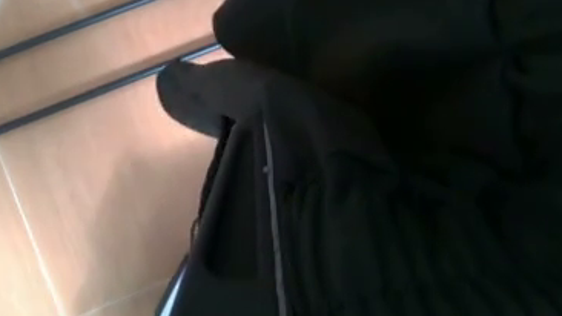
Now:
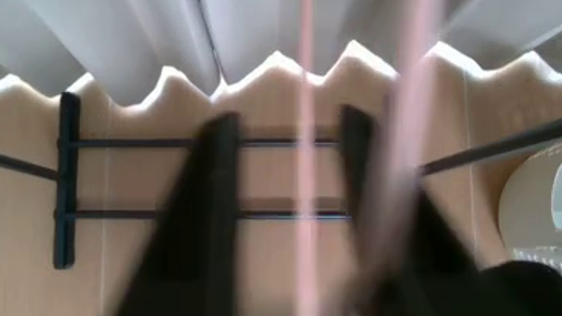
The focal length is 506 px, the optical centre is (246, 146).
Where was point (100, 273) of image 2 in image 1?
[10, 189]
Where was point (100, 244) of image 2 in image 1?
out of view
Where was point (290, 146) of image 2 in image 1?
[141, 7]
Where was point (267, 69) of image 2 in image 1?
out of view
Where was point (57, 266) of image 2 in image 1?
out of view
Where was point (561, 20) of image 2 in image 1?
out of view
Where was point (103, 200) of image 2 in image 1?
out of view
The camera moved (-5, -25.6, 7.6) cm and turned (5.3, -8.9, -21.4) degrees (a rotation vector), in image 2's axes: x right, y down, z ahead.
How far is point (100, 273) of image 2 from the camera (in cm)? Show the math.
Same point in image 1: (10, 189)
Lens distortion: small
With the camera's turn undone = (10, 189) rotated by (-5.3, 8.9, 21.4) degrees = (90, 161)
Disparity in y = 161 - 273 = -112 px
Pixels from centre = 161 - 146 = 15 px
Depth = (focal length × move down - pixels from centre × move ahead) / disparity = (506 × (-25.6) - 15 × 7.6) / (-112) = (-12953.6 - 114) / (-112) = -13067.6 / (-112) = 116.7 cm
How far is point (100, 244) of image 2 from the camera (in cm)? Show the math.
Same point in image 1: out of view, so can't triangulate
Estimated depth ≈ 116.0 cm
